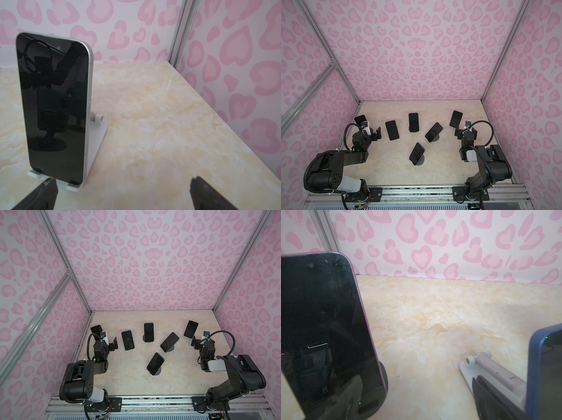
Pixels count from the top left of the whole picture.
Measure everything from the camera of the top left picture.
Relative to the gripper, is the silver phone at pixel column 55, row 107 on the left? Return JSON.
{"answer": true}

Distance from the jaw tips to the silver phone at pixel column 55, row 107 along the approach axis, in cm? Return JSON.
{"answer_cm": 5.7}

